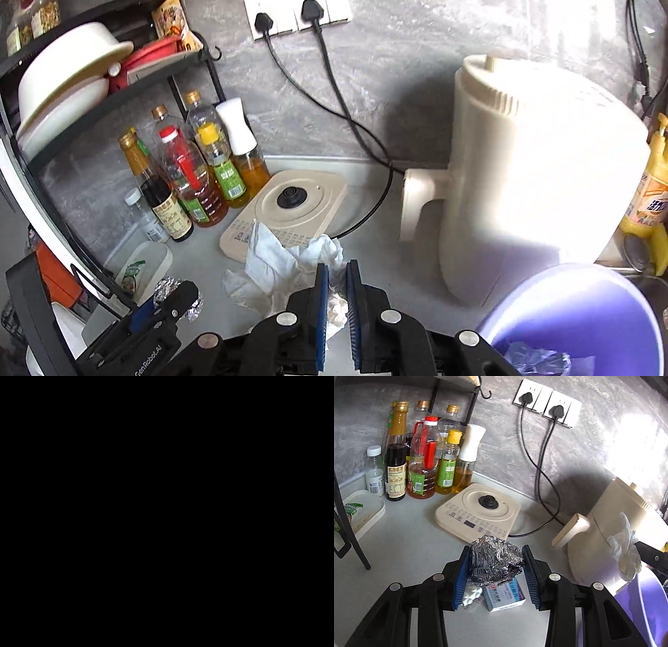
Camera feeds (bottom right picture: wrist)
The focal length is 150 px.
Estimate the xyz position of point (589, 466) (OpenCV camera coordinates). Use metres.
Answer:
(0.266, -0.133, 0.381)

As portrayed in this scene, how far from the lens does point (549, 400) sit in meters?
0.311

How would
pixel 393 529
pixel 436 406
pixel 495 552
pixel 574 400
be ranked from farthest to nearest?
pixel 436 406 → pixel 574 400 → pixel 393 529 → pixel 495 552

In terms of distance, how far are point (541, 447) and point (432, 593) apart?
43.1cm

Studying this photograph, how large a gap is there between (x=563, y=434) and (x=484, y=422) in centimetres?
23.6

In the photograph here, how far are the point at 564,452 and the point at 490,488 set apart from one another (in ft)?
0.841

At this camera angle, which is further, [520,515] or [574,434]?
[520,515]

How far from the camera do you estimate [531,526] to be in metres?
0.450

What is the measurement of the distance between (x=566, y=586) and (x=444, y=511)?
310 mm

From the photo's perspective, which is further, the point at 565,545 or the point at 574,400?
the point at 565,545

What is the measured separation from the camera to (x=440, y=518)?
30.6cm

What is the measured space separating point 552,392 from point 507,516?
0.371 m

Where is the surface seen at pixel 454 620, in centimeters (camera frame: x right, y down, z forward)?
(-7.0, 17.0, 18.2)

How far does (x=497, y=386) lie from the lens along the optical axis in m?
0.326

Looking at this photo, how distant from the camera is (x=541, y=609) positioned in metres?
0.065

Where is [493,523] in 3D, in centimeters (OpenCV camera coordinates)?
(-1.8, 2.7, 35.6)

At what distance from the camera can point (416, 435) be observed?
282mm

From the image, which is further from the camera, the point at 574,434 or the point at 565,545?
the point at 565,545

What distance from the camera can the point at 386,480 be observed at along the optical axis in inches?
11.22

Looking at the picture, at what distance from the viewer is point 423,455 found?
1.012 feet

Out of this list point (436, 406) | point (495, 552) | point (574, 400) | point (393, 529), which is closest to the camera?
point (495, 552)

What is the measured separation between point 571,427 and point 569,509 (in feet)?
0.853

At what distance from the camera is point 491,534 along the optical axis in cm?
32.3
